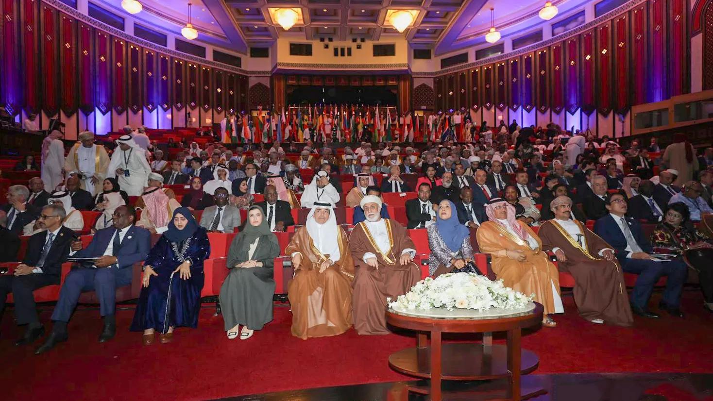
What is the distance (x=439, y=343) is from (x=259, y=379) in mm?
1321

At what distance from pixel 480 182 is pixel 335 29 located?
1582cm

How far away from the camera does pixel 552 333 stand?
14.7 feet

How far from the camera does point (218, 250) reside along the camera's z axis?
212 inches

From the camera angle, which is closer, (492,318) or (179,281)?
(492,318)

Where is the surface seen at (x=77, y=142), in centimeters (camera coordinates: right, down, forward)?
(-443, -93, 828)

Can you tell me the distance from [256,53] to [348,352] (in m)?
22.3

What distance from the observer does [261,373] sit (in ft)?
11.8

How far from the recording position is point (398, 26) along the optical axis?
18594 mm

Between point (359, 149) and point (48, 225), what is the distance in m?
9.51

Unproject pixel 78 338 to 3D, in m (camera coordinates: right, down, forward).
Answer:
(-2.40, 1.19, 4.52)

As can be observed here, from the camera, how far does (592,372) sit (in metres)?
3.51

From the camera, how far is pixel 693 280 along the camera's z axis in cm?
531

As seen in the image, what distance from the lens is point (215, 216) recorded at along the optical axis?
6.45 m

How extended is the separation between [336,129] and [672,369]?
15401mm

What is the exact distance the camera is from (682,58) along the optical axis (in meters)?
13.9

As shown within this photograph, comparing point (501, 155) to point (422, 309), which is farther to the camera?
point (501, 155)

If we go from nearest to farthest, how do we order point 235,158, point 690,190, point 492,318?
point 492,318
point 690,190
point 235,158

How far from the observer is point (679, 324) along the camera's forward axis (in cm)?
467

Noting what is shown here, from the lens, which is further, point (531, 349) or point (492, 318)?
point (531, 349)

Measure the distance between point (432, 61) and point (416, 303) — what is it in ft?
75.6

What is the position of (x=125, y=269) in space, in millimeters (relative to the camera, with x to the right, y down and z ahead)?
(-2125, 637, 4797)

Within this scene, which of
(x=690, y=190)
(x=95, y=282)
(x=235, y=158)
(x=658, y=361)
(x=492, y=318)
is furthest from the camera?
(x=235, y=158)
